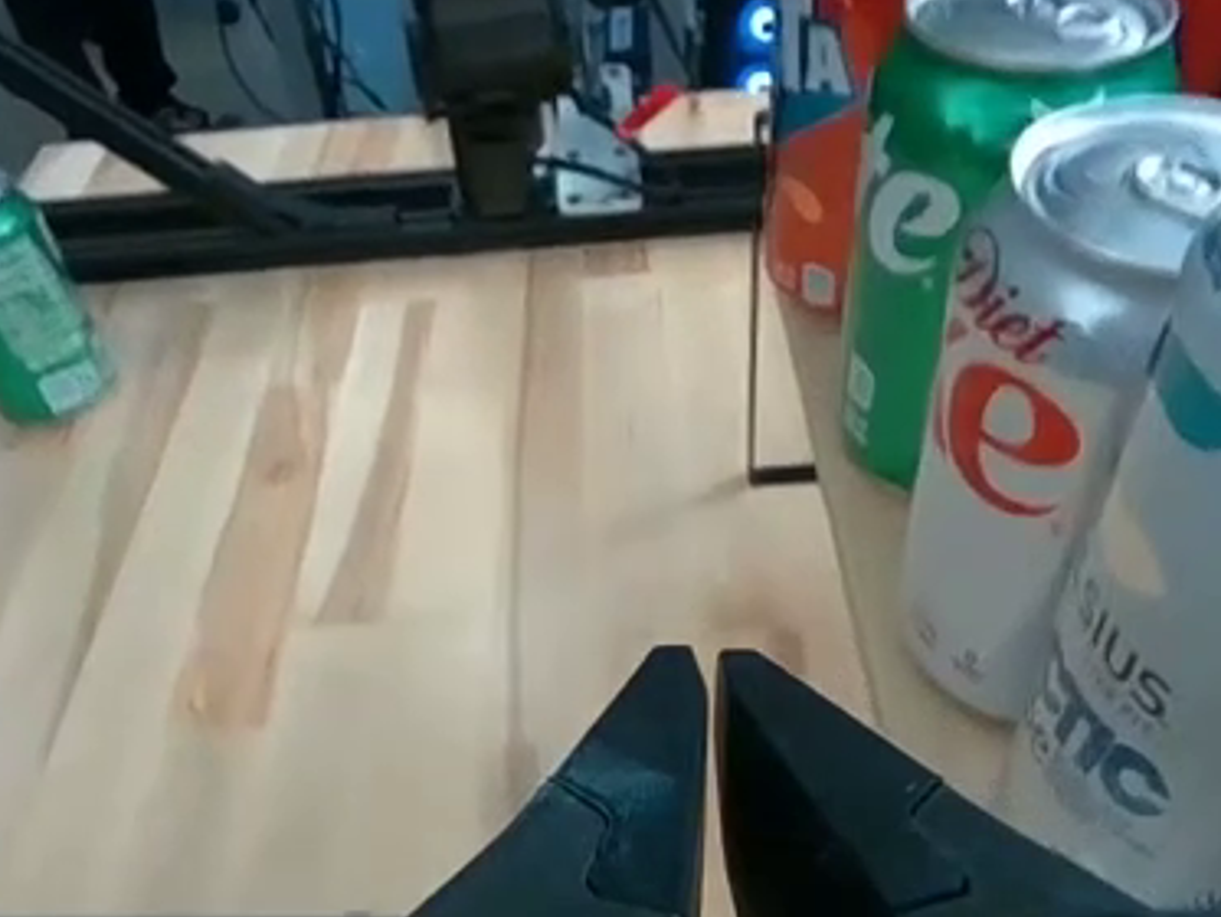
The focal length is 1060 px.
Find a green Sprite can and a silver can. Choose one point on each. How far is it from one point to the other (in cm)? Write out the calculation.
Green Sprite can: at (1036, 34), depth ≈ 21.0 cm
Silver can: at (1108, 198), depth ≈ 17.0 cm
Gap in the image plane ≈ 4.5 cm
Depth gap = 21.0 − 17.0 = 4.0 cm
Straight-line distance = √(gap in the image plane² + depth gap²) = √(4.5² + 4.0²) = 6.0 cm
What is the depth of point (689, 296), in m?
0.61
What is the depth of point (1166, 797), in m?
0.14
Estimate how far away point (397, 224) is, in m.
0.65
